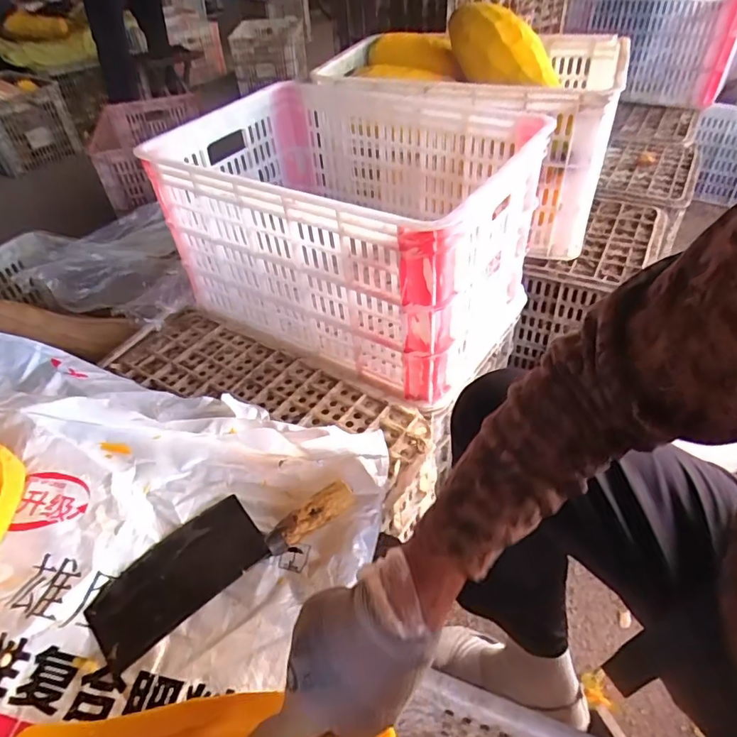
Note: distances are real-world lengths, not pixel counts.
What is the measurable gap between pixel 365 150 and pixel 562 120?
1.098ft

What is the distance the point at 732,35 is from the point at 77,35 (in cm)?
239.7

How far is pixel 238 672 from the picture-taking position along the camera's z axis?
461mm

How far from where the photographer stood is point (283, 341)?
2.780 ft

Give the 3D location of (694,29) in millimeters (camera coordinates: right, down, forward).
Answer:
(879, -915, 1395)

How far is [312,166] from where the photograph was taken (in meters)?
1.005

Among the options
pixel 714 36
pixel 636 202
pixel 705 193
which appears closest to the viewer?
pixel 636 202

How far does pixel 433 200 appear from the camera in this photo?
93.8 centimetres

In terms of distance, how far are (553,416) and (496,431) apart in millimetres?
39

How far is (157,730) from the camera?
1.254 feet

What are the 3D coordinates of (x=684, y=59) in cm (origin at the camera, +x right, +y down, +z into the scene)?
(87.2, -85.4, 142.7)

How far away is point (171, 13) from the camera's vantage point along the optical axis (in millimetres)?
2055

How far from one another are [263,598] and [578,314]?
771 millimetres

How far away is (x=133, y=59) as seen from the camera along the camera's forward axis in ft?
7.829

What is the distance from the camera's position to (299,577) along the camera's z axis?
1.710 ft

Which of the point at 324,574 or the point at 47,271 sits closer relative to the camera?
the point at 324,574

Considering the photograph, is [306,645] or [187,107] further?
[187,107]

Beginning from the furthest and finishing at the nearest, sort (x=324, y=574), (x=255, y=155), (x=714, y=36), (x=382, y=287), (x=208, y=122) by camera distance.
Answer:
(x=714, y=36) → (x=255, y=155) → (x=208, y=122) → (x=382, y=287) → (x=324, y=574)

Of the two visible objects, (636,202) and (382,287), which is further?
(636,202)

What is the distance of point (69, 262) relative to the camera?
967 millimetres

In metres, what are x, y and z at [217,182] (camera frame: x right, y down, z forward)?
(-0.193, -0.237, 0.660)

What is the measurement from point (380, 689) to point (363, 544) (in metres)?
0.220

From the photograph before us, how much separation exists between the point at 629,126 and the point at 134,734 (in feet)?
5.579
